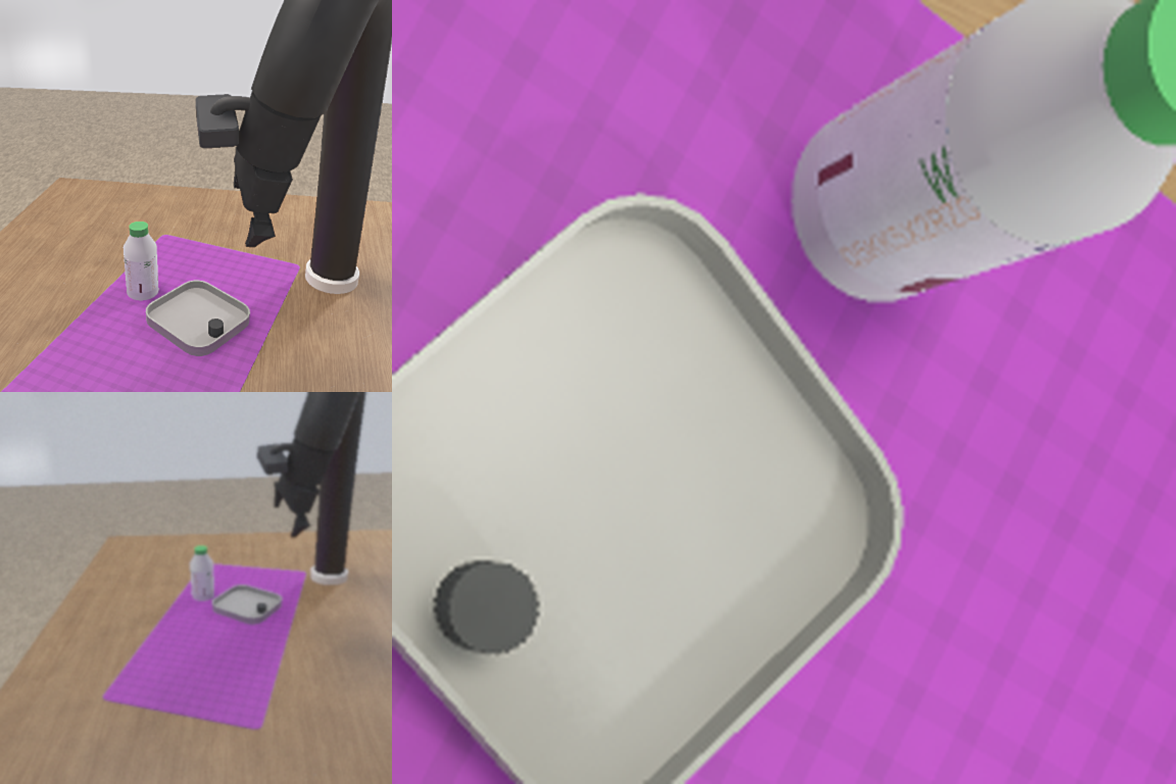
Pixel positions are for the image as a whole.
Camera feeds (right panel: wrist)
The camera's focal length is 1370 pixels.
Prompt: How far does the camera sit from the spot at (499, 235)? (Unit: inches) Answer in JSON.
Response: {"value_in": 14.1}

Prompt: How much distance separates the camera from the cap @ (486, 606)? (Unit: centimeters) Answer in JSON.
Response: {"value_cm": 32.5}

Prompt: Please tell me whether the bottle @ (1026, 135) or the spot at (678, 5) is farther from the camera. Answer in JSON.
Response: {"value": "spot at (678, 5)"}

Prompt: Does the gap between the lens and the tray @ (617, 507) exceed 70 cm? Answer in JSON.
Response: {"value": false}

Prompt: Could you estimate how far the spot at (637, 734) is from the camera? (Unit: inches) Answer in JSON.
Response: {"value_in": 14.1}

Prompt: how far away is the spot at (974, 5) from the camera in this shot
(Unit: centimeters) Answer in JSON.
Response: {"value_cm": 43.5}

